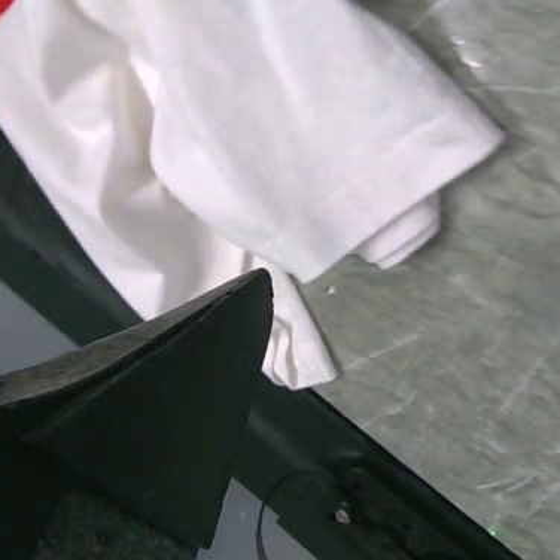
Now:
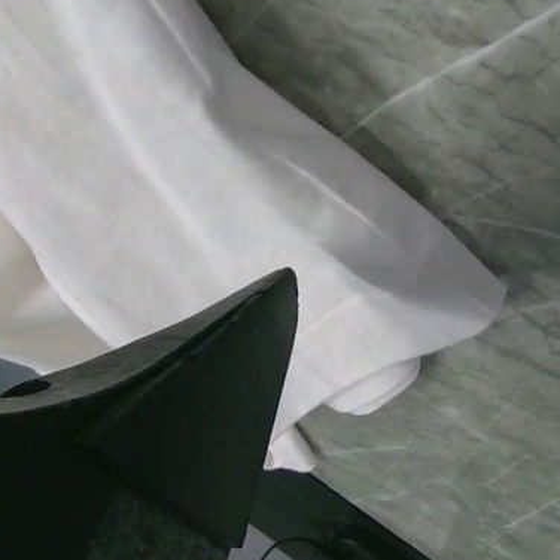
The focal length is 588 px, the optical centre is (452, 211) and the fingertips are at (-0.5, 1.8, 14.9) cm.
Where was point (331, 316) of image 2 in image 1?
[381, 161]
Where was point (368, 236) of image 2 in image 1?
[417, 82]
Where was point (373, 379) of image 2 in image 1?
[406, 216]
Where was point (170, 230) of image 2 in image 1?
[279, 92]
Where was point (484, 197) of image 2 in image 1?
[489, 69]
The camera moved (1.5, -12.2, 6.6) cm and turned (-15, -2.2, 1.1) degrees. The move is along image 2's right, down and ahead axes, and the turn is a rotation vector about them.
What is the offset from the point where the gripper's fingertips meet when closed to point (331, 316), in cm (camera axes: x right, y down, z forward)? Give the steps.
Match in image 1: (381, 161)
Lens distortion: small
With the camera's turn undone = (381, 161) rotated by (15, 2.2, -1.1) degrees = (398, 0)
Shift in y = 0 − 316 = -316 px
Pixels from centre = 0 − 211 = -211 px
Depth = (focal length × move down − pixels from centre × move ahead) / shift = (588 × (-12.2) − (-211) × 6.6) / (-316) = (-7173.6 − (-1392.6)) / (-316) = -5781 / (-316) = 18.3 cm
Right of the camera = (x − centre x) × depth / focal length = (331 − 452) × 18.3 / 588 = -3.8 cm
Down from the camera = (y − centre y) × depth / focal length = (316 − 211) × 18.3 / 588 = 3.3 cm
From the fingertips = (right, down, depth) − fingertips = (-3.8, 3.3, 18.3) − (-0.5, 1.8, 14.9) = (-3.3, 1.5, 3.4) cm
Between the fingers? no
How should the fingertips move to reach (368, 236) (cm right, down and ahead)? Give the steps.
Match in image 1: (417, 82)
Lens distortion: small
With the camera's turn undone = (417, 82) rotated by (15, 2.2, -1.1) degrees = (433, -92)
Shift in y = -92 − 236 = -328 px
Pixels from centre = -92 − 211 = -303 px
Depth = (focal length × move down − pixels from centre × move ahead) / shift = (588 × (-12.2) − (-303) × 6.6) / (-328) = (-7173.6 − (-1999.8)) / (-328) = -5173.8 / (-328) = 15.8 cm
Right of the camera = (x − centre x) × depth / focal length = (368 − 452) × 15.8 / 588 = -2.3 cm
Down from the camera = (y − centre y) × depth / focal length = (236 − 211) × 15.8 / 588 = 0.7 cm
From the fingertips = (right, down, depth) − fingertips = (-2.3, 0.7, 15.8) − (-0.5, 1.8, 14.9) = (-1.8, -1.1, 0.9) cm
Between the fingers? maybe
